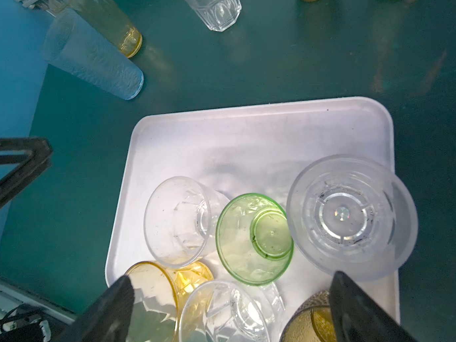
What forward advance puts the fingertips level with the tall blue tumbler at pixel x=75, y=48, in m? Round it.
~0.30 m
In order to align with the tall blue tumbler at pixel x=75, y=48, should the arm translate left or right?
left
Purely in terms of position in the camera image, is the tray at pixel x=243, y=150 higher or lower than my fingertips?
higher
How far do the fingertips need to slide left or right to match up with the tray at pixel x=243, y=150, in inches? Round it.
right: 1 in
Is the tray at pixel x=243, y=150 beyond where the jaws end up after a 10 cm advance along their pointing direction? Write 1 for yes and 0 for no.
1
